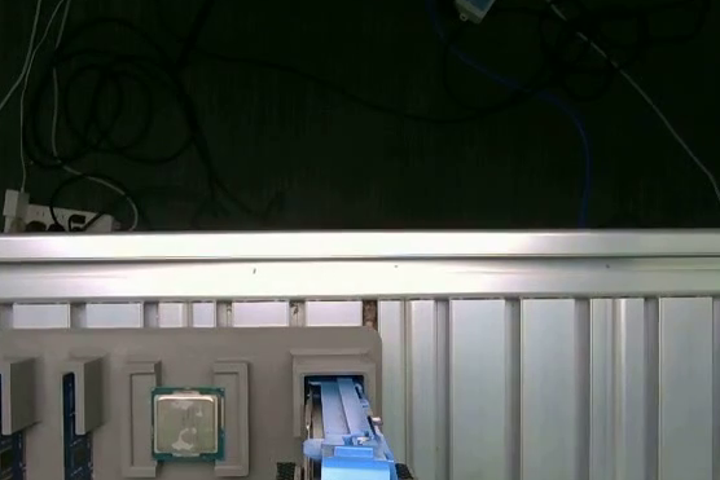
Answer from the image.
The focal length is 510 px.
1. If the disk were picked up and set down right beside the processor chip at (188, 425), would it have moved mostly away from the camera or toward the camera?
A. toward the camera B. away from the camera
B
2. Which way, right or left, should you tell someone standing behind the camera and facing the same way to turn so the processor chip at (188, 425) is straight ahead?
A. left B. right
A
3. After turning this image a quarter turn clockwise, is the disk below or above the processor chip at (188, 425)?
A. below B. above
A
